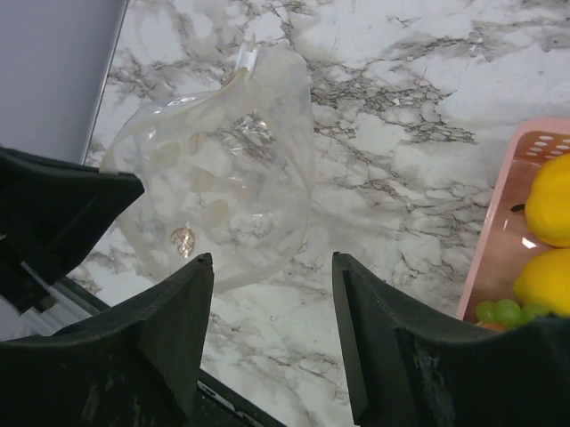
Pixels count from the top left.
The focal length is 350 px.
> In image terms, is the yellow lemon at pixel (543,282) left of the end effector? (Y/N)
N
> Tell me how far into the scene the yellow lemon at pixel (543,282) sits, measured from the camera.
Depth: 10.7 inches.
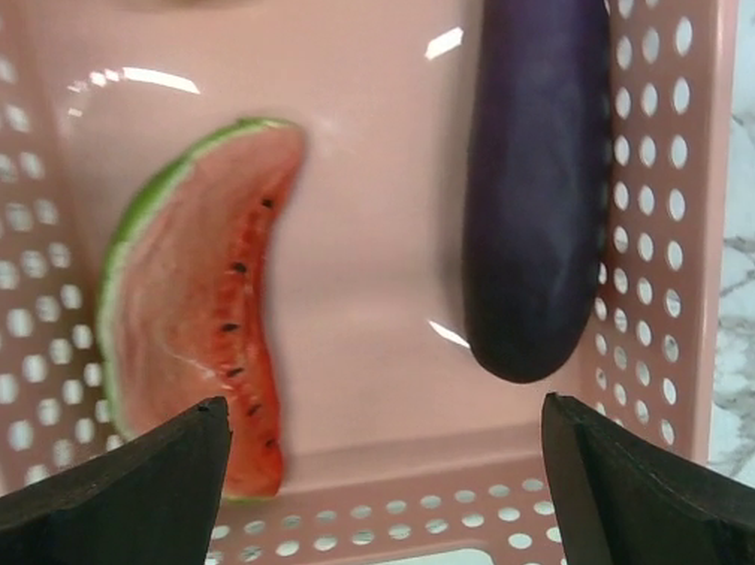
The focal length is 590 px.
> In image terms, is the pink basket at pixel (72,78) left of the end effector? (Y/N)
Y
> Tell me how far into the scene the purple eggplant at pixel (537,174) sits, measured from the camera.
Depth: 7.5 inches.
